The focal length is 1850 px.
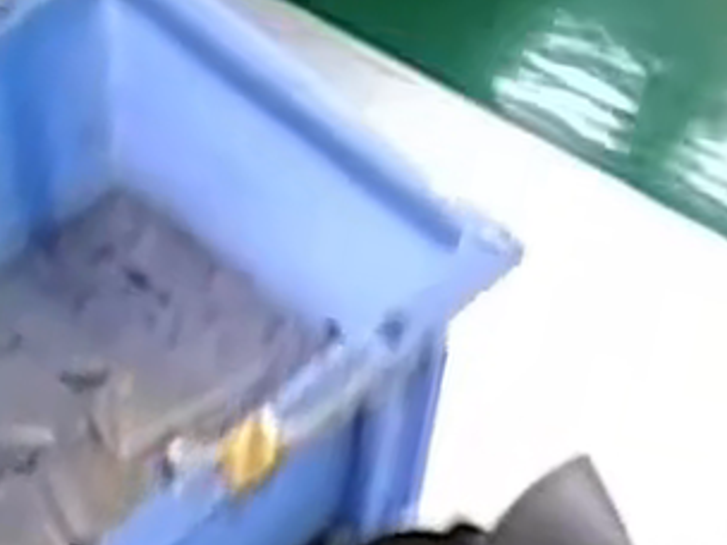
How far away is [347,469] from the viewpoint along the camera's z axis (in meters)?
0.361

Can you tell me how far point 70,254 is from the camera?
16.76 inches

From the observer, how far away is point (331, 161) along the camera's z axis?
36.5 centimetres

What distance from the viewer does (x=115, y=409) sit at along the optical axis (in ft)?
1.309

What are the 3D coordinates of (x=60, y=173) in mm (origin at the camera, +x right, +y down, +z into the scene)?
(-69, -23, 422)

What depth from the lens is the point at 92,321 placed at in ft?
1.355

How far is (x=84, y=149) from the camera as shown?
426 millimetres

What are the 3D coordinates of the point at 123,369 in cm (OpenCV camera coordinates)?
(-5.3, 2.1, 40.5)

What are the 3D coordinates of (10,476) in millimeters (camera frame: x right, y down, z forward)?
(-75, 43, 387)

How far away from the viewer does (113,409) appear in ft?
1.309

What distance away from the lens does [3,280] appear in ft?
1.373

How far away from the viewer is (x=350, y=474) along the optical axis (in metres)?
0.363
